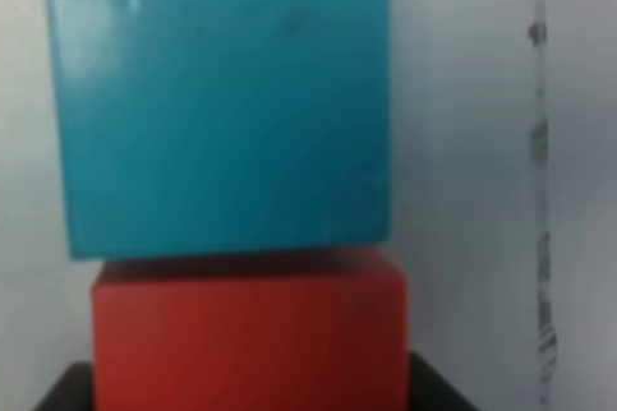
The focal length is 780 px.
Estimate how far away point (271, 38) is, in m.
0.09
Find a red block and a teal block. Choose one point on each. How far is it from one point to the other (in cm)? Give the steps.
Red block: at (247, 379), depth ≈ 10.0 cm
Teal block: at (221, 79), depth ≈ 8.8 cm
Offset in the image plane ≈ 3.7 cm
Depth offset = 10.0 − 8.8 = 1.2 cm
Straight-line distance = √(offset in the image plane² + depth offset²) = √(3.7² + 1.2²) = 3.9 cm
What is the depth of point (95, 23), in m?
0.09
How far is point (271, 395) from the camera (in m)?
0.10
